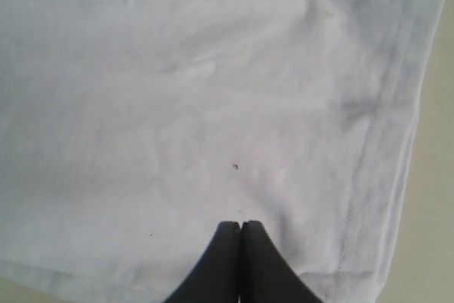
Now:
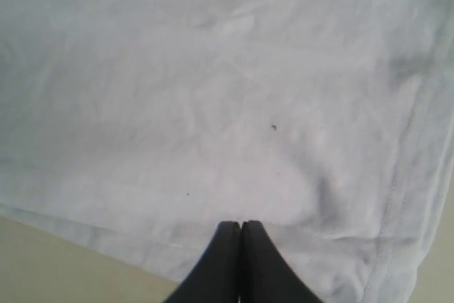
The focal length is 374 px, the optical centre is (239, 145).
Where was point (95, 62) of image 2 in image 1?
[58, 105]
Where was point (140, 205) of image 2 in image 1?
[102, 248]
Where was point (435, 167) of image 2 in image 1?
[386, 202]
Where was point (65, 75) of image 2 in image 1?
[28, 119]
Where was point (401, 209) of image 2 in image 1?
[357, 244]
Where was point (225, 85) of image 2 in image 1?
[188, 127]
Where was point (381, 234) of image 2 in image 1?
[339, 269]
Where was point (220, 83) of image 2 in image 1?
[183, 125]
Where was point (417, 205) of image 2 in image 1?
[372, 240]
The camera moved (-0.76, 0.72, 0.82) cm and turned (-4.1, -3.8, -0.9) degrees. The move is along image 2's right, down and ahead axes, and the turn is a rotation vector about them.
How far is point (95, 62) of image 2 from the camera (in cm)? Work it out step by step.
In image 1: (58, 105)
Lens distortion: small
Without the rotation = (58, 105) rotated by (4.1, 3.8, 0.9) degrees = (87, 77)
Disparity in y = 77 - 62 = 15 px
Pixels from centre = 77 - 145 = -68 px
Depth = (focal length × move down - pixels from centre × move ahead) / disparity = (374 × 0.72 - (-68) × 0.82) / 15 = (269.28 - (-55.76)) / 15 = 325.04 / 15 = 21.7 cm
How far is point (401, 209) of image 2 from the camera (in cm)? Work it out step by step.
In image 1: (357, 244)
Lens distortion: small
Without the rotation = (357, 244) rotated by (4.1, 3.8, 0.9) degrees = (381, 220)
Disparity in x = 381 - 401 = -20 px
Pixels from centre = 381 - 239 = 142 px
Depth = (focal length × move right - pixels from centre × move ahead) / disparity = (374 × (-0.76) - 142 × 0.82) / (-20) = (-284.24 - 116.44) / (-20) = -400.68 / (-20) = 20.0 cm
